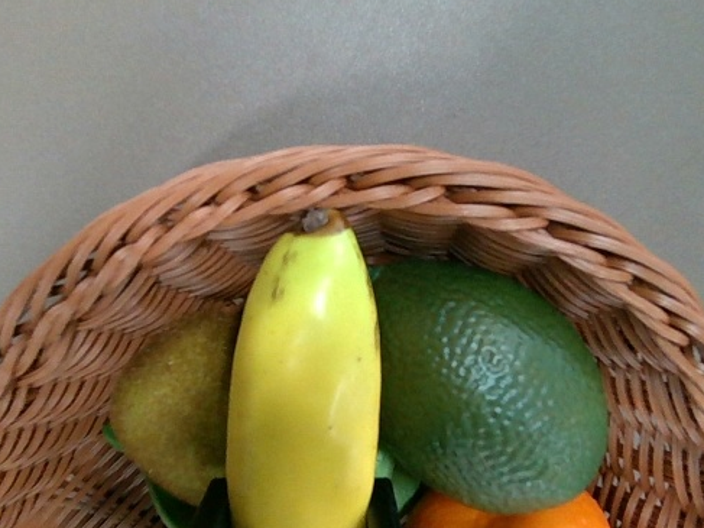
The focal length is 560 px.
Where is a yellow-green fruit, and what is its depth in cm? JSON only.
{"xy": [177, 404], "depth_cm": 15.9}
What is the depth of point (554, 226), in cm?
13.4
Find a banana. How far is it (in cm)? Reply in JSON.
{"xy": [302, 433], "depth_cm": 12.4}
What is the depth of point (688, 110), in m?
0.197
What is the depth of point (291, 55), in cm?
18.8
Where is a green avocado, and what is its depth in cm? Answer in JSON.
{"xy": [493, 389], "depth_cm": 14.2}
